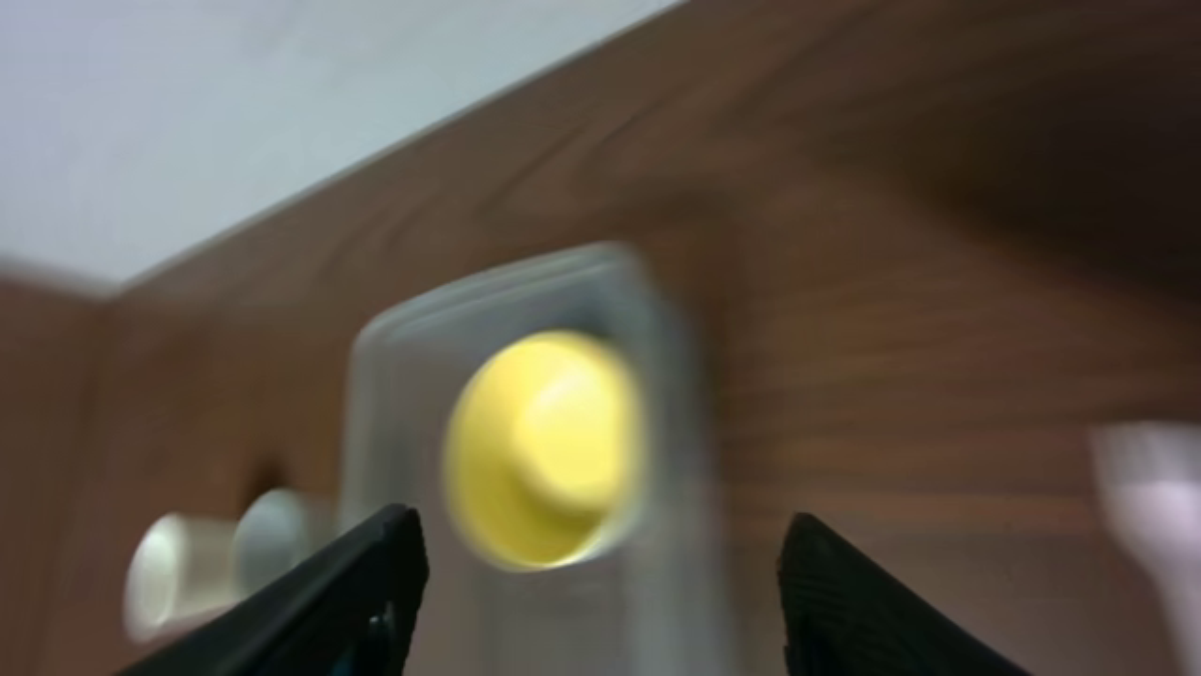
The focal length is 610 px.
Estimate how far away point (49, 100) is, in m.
0.462
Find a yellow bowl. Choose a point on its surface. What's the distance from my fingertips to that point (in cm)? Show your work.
Where the fingertips would meet: pixel (593, 559), depth ≈ 9.5 cm
Yellow bowl: pixel (545, 434), depth ≈ 34.9 cm
Forward = object depth − fingertip depth = 34.9 − 9.5 = 25.4 cm
Right of the fingertips ≈ -2.8 cm
Down from the fingertips ≈ 2.2 cm
Straight-line distance = √(forward² + right² + down²) = √(25.4² + (-2.8)² + 2.2²) = 25.6 cm
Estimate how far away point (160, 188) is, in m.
0.592
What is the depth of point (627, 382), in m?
0.277
